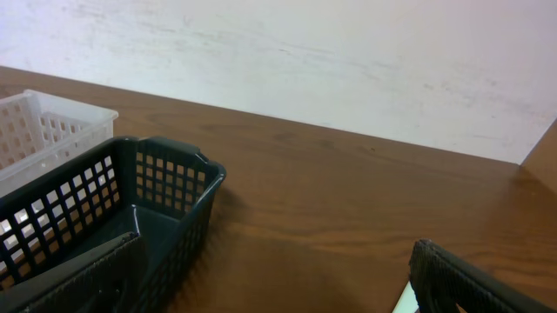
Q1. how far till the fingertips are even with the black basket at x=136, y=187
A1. 198 millimeters.

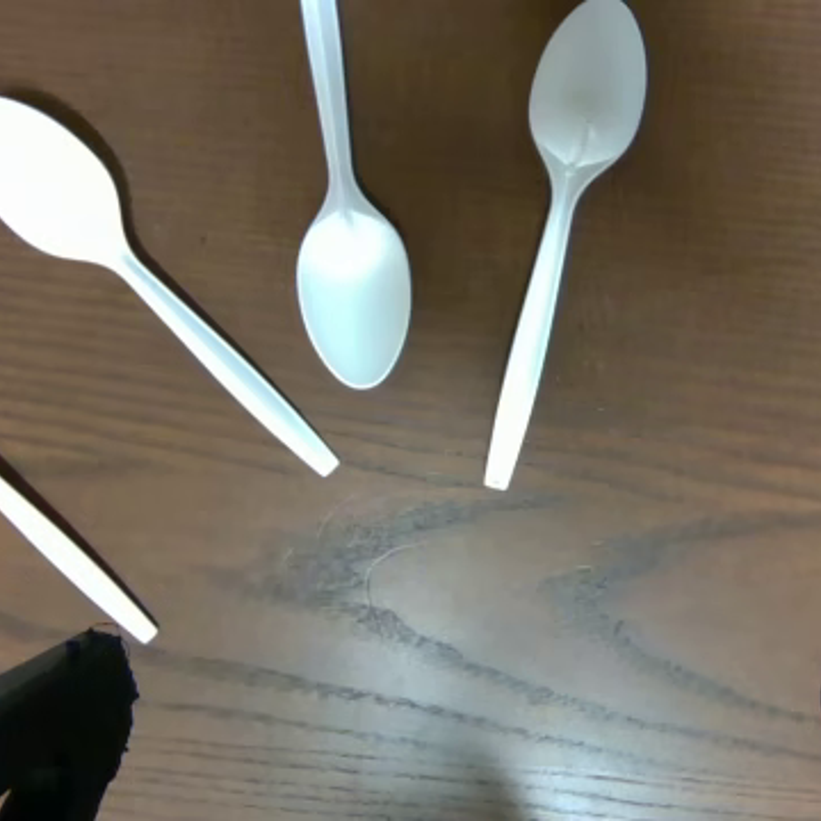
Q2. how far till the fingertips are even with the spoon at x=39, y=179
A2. 184 millimeters.

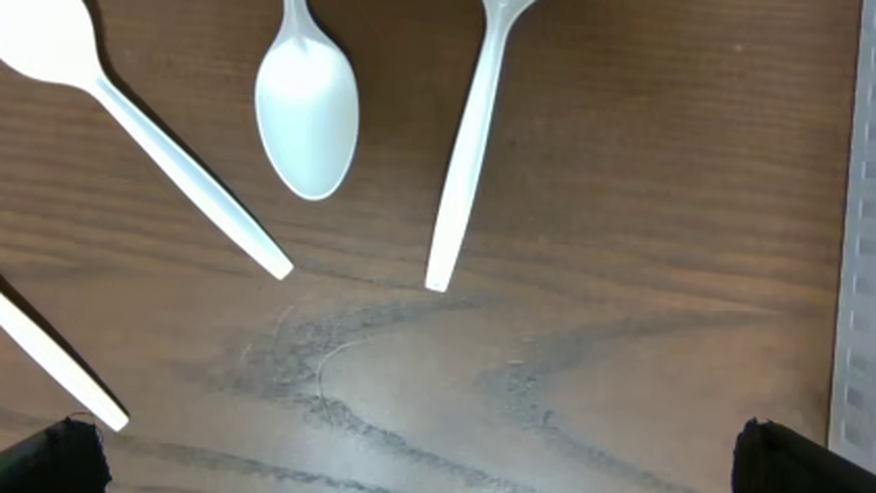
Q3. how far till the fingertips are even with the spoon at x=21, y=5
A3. 184 millimeters.

